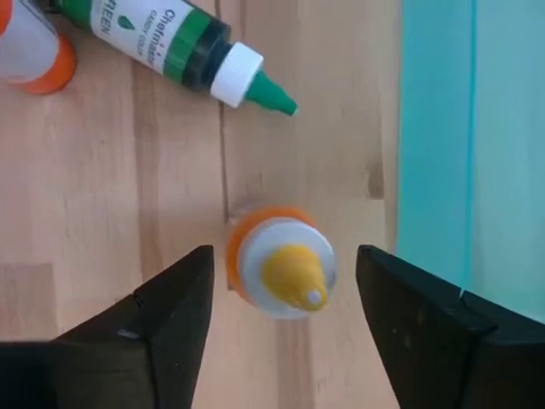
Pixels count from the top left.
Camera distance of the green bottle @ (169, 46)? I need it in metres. ~0.155 m
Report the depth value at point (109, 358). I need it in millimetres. ~44 mm
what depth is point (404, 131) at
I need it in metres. ~0.203 m
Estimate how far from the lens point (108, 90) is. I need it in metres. ~0.182 m
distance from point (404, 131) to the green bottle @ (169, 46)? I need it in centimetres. ~12.9 cm
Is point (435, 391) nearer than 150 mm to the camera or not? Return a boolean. true
